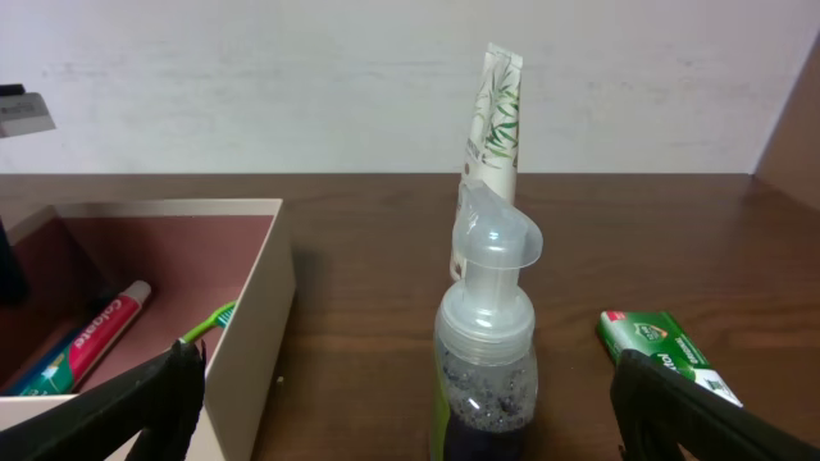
**Question:** Which direction of camera yaw, right or left, would bring the toothpaste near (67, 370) closer to the middle of the image? Answer in JSON.
**Answer:** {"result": "left"}

**Question:** Looking at a transparency of this image from its reverse side, is the toothpaste to the left or right? Answer in JSON.
**Answer:** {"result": "right"}

